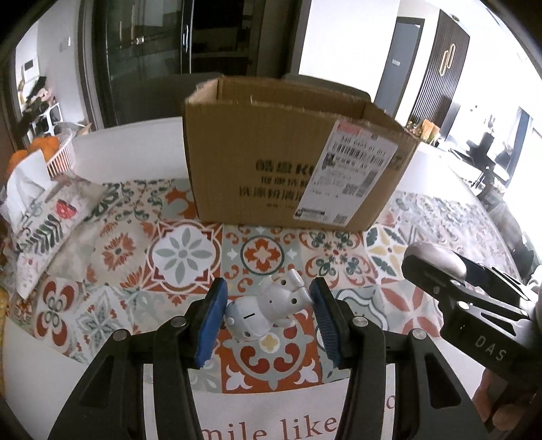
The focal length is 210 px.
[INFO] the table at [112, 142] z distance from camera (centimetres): 38.5
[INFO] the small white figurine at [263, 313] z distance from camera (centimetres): 10.2
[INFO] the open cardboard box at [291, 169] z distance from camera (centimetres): 19.3
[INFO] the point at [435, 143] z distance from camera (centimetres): 183.8
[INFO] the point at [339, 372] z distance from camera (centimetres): 15.9
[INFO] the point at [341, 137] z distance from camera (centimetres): 16.3
